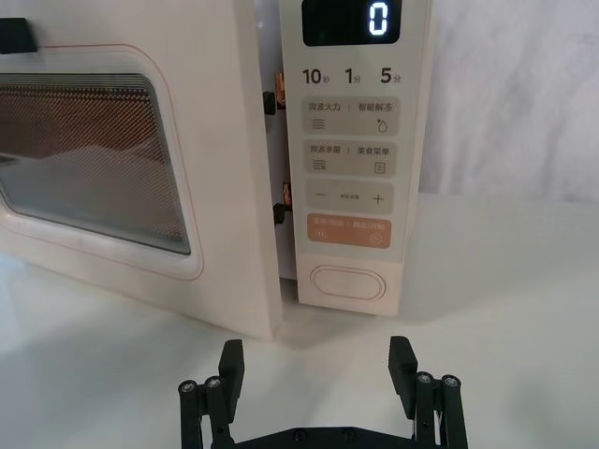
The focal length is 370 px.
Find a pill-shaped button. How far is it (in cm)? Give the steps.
Position in the image: (348, 282)
Edge pixels: (310, 278), (385, 287)
Size in the image = √((385 − 310)² + (287 − 278)²) = 76 px
True size ≈ 5.6 cm
Depth = focal length × true size / size in the image = 370 × 5.6 / 76 = 27.3 cm
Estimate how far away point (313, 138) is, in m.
0.232
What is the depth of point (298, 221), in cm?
26.5
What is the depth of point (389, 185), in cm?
23.2
